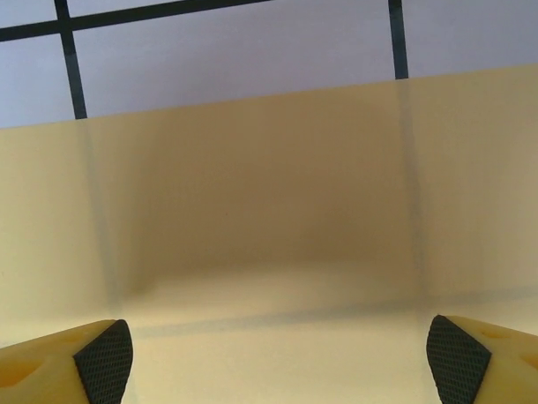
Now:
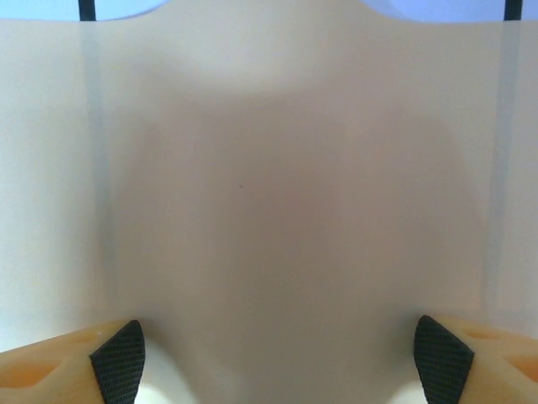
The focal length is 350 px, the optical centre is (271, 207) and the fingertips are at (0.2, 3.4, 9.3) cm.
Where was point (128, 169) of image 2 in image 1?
[122, 220]
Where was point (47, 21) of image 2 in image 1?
[51, 123]
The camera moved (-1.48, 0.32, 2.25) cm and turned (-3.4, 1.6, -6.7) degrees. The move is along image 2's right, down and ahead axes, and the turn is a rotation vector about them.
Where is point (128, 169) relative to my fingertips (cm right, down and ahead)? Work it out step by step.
Match in image 1: (122, 220)
Lens distortion: small
Without the rotation = (122, 220) rotated by (3.4, -1.6, 6.7) degrees = (111, 181)
Disparity in x = 111 − 128 = -17 px
Pixels from centre = 111 − 271 = -160 px
Depth = (focal length × move right − pixels from centre × move ahead) ÷ disparity = (350 × (-1.48) − (-160) × 2.25) ÷ (-17) = (-518 − (-360)) ÷ (-17) = -158 ÷ (-17) = 9.3 cm
Right of the camera = (x − centre x) × depth ÷ focal length = (128 − 271) × 9.3 ÷ 350 = -3.8 cm
Down from the camera = (y − centre y) × depth ÷ focal length = (169 − 207) × 9.3 ÷ 350 = -1.0 cm
From the fingertips = (right, down, depth) − fingertips = (-3.8, -1.0, 9.3) − (0.2, 3.4, 9.3) = (-4.0, -4.4, 0.0) cm
Between the fingers? no
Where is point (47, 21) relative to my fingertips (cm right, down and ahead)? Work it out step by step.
Match in image 1: (51, 123)
Lens distortion: small
Without the rotation = (51, 123) rotated by (3.4, -1.6, 6.7) degrees = (46, 72)
Disparity in y = 72 − 21 = 51 px
Pixels from centre = 72 − 207 = -135 px
Depth = (focal length × move down − pixels from centre × move ahead) ÷ disparity = (350 × 0.32 − (-135) × 2.25) ÷ 51 = (112 − (-303.75)) ÷ 51 = 415.75 ÷ 51 = 8.2 cm
Right of the camera = (x − centre x) × depth ÷ focal length = (47 − 271) × 8.2 ÷ 350 = -5.2 cm
Down from the camera = (y − centre y) × depth ÷ focal length = (21 − 207) × 8.2 ÷ 350 = -4.4 cm
From the fingertips = (right, down, depth) − fingertips = (-5.2, -4.4, 8.2) − (0.2, 3.4, 9.3) = (-5.4, -7.8, -1.1) cm
Between the fingers? no
